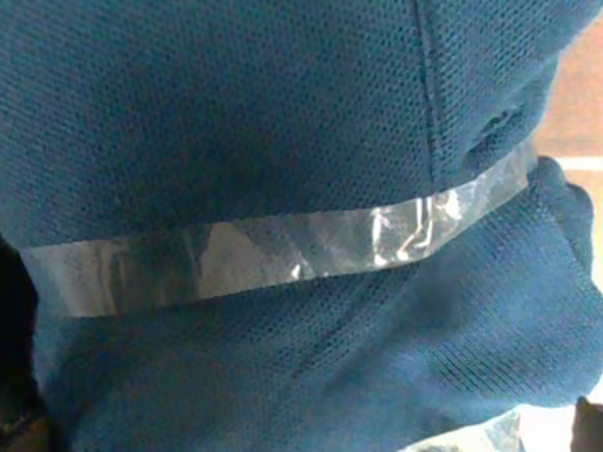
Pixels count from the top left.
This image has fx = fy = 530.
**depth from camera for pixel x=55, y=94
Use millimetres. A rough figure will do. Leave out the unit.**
84

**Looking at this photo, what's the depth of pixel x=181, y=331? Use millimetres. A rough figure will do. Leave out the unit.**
95

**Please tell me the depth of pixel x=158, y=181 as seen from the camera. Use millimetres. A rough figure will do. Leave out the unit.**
92

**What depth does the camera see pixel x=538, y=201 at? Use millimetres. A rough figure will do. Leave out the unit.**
111

